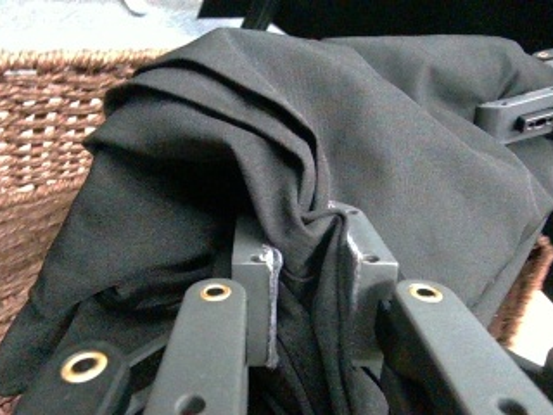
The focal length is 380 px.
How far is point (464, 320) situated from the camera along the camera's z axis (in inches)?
2.55

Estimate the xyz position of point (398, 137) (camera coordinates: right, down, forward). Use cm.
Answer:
(4.1, -2.4, 12.9)

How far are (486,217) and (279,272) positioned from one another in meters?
0.101

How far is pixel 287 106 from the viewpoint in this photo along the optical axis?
94 millimetres

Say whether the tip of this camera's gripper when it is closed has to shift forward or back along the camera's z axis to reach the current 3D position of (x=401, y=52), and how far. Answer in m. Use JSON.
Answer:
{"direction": "forward", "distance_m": 0.062}

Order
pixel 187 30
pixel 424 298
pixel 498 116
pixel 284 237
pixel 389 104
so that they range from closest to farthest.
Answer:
pixel 424 298 < pixel 284 237 < pixel 389 104 < pixel 498 116 < pixel 187 30

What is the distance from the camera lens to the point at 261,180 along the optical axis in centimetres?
8.8

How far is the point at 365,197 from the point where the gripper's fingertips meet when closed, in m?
0.026

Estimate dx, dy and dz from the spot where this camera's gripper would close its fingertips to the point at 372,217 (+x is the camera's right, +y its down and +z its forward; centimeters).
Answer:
(2.4, -0.5, 0.5)

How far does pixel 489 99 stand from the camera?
0.193m

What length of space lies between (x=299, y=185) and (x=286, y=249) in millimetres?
16

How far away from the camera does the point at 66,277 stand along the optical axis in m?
0.089

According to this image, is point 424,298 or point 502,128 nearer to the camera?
point 424,298

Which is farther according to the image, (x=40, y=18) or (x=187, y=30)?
(x=187, y=30)

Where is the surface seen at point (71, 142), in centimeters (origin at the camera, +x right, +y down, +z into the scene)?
(-13.1, -4.1, 23.5)

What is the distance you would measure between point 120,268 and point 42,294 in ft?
0.066

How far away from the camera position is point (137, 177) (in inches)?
3.68

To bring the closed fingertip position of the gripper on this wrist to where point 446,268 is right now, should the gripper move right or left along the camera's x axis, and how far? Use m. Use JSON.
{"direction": "right", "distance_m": 0.053}

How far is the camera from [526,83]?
0.649 ft

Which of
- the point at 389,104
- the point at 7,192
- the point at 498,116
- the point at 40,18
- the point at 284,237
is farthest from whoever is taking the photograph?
the point at 40,18

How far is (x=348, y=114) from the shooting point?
12.1cm

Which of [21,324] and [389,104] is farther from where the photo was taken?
[389,104]

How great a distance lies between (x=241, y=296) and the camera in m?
0.071

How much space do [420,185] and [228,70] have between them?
3.04 inches

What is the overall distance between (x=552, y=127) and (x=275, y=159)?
0.575 feet

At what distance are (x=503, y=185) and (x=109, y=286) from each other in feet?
0.480

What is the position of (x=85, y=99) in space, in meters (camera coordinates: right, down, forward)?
(-0.111, -0.063, 0.213)
